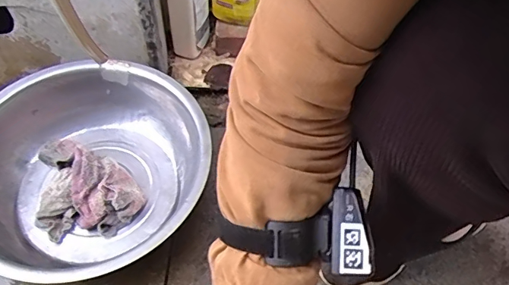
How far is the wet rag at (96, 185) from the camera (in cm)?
68.5
